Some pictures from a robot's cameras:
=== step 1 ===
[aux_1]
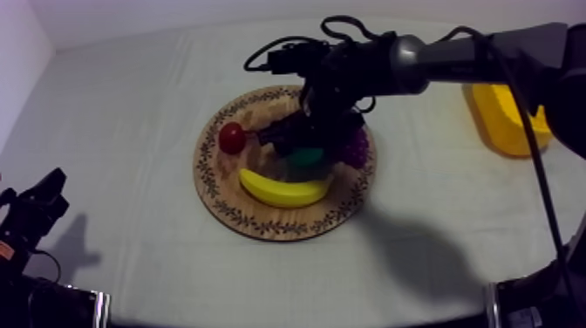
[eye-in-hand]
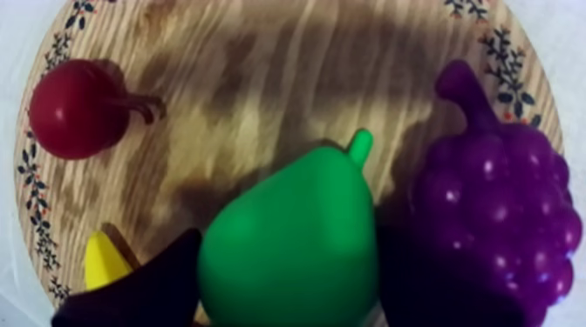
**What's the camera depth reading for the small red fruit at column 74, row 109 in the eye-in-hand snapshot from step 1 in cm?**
11.4 cm

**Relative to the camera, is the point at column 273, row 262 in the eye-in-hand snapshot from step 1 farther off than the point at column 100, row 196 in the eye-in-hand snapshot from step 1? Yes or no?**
No

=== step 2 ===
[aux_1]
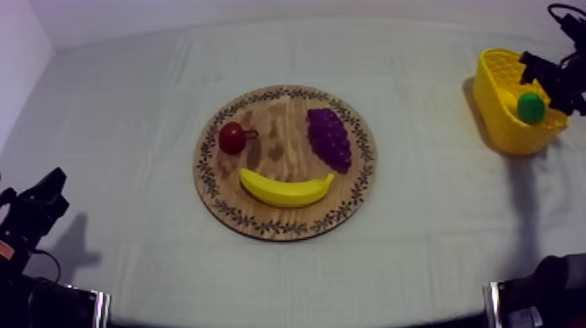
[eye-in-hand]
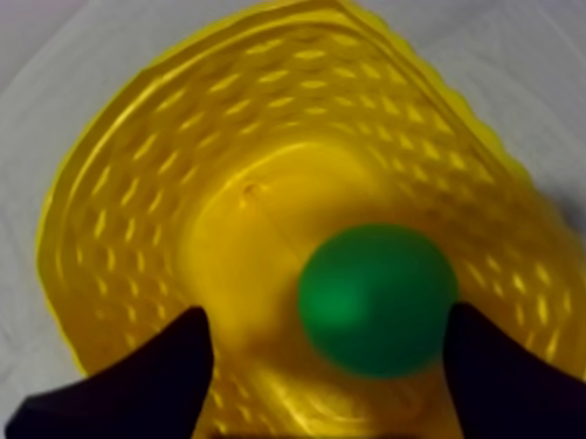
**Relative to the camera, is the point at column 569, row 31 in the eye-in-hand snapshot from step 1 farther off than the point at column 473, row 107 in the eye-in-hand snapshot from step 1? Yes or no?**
Yes

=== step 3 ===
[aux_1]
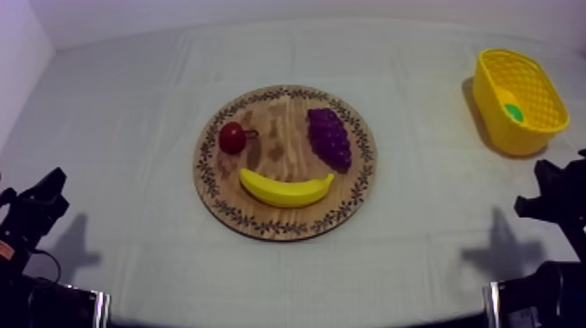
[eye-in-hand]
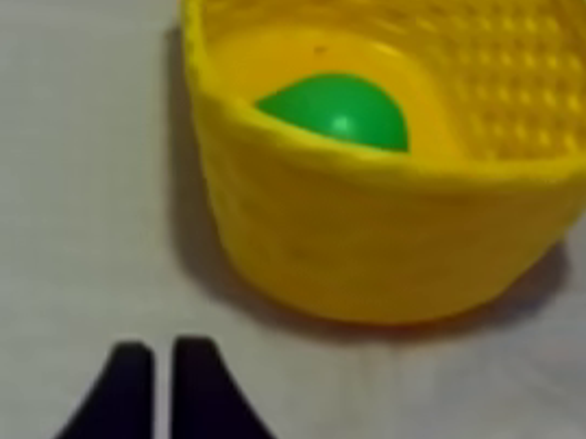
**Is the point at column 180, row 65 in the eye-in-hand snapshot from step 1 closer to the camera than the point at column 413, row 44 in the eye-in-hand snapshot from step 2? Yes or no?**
Yes

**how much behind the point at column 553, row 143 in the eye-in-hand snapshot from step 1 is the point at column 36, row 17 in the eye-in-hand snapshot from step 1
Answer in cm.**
3.3 cm

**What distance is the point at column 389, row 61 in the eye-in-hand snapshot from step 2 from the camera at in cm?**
17.9 cm

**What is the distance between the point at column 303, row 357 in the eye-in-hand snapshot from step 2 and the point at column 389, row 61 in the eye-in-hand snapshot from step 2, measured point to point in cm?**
16.0 cm

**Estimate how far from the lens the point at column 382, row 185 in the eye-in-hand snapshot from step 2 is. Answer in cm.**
25.3 cm

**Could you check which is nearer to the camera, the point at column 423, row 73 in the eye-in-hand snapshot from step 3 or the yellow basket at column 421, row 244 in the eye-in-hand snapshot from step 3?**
The yellow basket at column 421, row 244 in the eye-in-hand snapshot from step 3

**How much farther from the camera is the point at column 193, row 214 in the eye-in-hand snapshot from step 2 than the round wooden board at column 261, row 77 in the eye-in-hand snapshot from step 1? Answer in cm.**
12.8 cm

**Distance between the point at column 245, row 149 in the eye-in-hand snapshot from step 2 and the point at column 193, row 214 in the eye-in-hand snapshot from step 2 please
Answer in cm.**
5.0 cm

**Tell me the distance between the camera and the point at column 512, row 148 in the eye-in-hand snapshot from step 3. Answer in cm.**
39.1 cm

